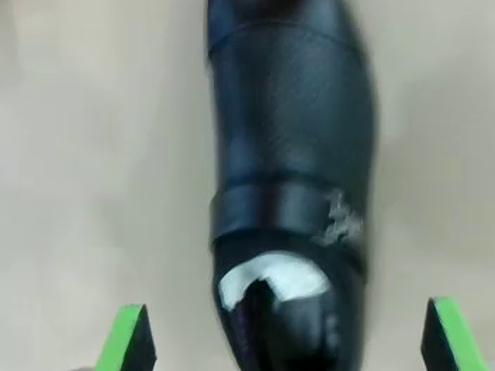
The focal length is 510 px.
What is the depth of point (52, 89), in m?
0.33
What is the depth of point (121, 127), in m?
0.32
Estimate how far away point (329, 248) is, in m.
0.22
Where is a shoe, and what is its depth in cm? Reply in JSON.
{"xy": [291, 80], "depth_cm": 24.1}
